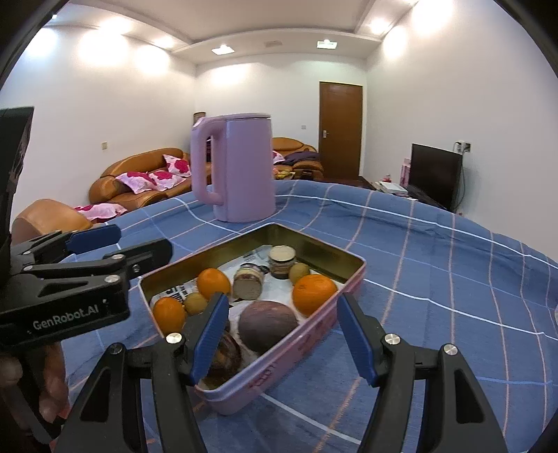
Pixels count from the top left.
**Question:** Which has the lower depth value, the lilac kettle at pixel (240, 167) or the dark purple round fruit at pixel (268, 325)?
**Answer:** dark purple round fruit

**Question:** Estimate the true distance between the pink rectangular tin at pixel (300, 334) and the dark purple round fruit at pixel (268, 325). (Unit: inches) Number only.
**Answer:** 1.0

**Question:** Say which is more distant from the camera: the pink rectangular tin at pixel (300, 334) or the surface at (164, 87).
**Answer:** surface at (164, 87)

